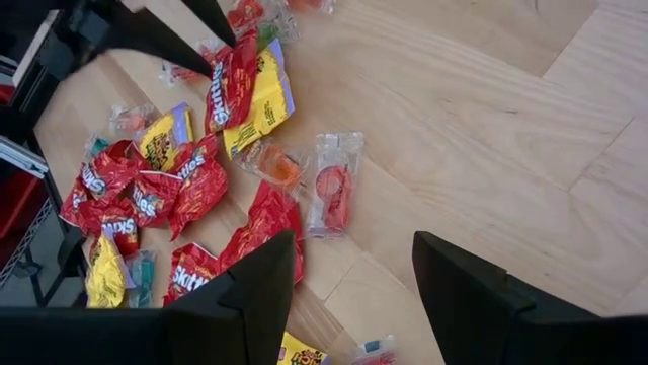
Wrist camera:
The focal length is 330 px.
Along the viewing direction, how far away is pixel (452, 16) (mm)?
about 214 mm
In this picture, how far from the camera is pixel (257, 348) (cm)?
about 6.6 cm
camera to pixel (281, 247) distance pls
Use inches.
about 3.5 in
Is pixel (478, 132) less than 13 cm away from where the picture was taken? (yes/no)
no
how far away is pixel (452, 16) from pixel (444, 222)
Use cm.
about 13.6 cm
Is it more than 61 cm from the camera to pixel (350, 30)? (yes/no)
no
